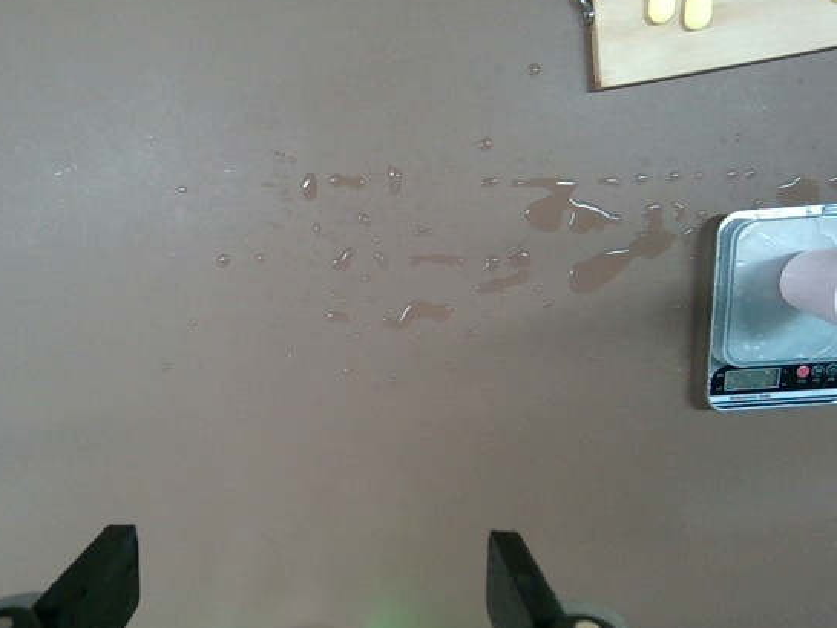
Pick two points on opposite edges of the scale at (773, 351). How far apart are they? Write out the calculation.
Physical size ≈ 20.0 cm
Edges: (771, 210), (771, 406)
Size in the image = 406 - 210 = 196 px
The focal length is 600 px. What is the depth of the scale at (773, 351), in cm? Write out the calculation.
Depth = focal length * physical size / size in the image = 600 * 20.0 / 196 = 61.2 cm
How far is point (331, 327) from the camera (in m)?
0.622
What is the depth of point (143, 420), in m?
0.654
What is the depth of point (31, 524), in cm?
69.2
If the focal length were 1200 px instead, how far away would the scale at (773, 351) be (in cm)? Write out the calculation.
Depth = focal length * physical size / size in the image = 1200 * 20.0 / 196 = 122.4 cm
